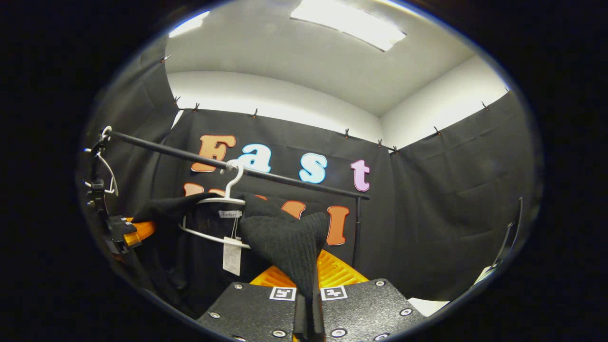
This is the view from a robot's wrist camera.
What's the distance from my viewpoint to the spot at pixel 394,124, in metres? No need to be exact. The spot at pixel 394,124 lies at roughly 2.31 metres from the camera.
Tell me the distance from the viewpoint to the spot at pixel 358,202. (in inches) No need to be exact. The distance from the camera to the spot at pixel 358,202 is 19 inches.
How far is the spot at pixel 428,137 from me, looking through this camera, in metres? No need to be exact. From the viewpoint of this photo, the spot at pixel 428,137 is 1.04 metres away.
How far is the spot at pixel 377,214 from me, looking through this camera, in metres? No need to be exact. Relative to the camera, the spot at pixel 377,214 sits at a depth of 1.08 metres.
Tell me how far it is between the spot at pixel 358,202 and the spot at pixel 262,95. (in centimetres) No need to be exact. The distance separating the spot at pixel 358,202 and the spot at pixel 262,95 is roughly 226 centimetres.
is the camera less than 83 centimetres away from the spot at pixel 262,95 no
